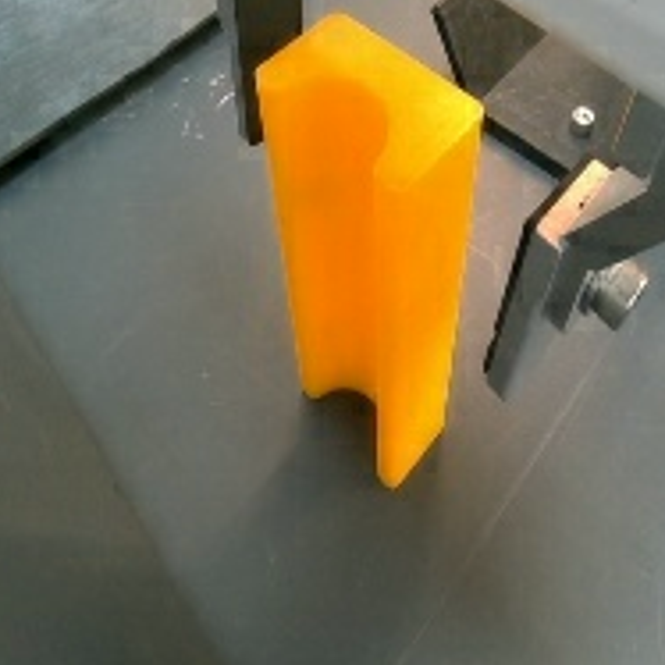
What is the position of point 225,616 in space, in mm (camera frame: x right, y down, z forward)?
(-33, 66, 173)

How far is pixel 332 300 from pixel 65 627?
100 mm

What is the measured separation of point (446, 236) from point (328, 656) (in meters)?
0.100

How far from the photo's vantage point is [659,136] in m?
0.087

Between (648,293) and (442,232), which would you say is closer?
(442,232)

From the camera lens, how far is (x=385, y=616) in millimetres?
170

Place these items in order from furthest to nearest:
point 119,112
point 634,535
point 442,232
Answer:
point 119,112, point 634,535, point 442,232

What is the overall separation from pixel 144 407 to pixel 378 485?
91mm

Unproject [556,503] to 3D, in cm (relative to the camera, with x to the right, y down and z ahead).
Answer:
(7.4, 4.3, 18.3)

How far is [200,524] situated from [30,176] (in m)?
0.177

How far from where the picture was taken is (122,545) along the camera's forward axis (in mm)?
169

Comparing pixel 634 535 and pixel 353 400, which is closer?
pixel 634 535

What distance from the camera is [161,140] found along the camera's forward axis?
0.937 feet

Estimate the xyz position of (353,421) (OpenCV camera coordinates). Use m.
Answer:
(0.008, 0.024, 0.202)

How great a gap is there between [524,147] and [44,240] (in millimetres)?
225

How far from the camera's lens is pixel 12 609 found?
5.26 inches

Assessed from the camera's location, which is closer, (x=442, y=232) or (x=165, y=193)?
(x=442, y=232)

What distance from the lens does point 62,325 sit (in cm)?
23.2

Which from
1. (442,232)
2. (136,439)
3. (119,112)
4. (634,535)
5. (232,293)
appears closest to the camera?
(442,232)

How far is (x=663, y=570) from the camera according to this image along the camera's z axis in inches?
6.70

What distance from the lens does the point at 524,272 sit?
0.111 meters

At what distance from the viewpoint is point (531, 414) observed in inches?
7.83

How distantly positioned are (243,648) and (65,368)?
113 mm
